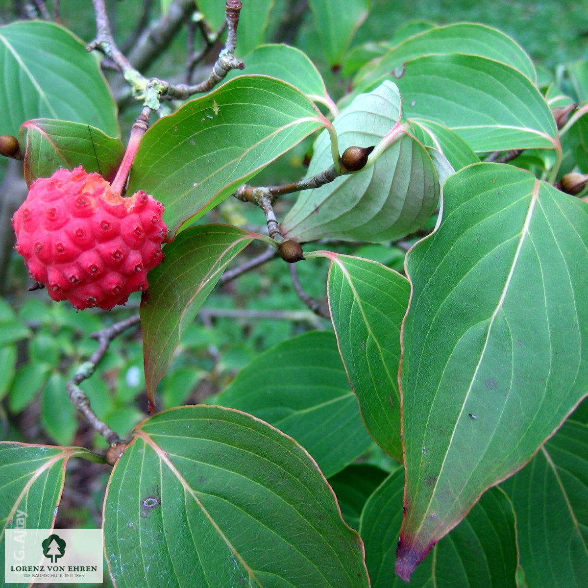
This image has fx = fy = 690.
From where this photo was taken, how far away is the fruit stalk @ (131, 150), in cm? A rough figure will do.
11
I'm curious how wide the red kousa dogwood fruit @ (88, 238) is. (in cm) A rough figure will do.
2
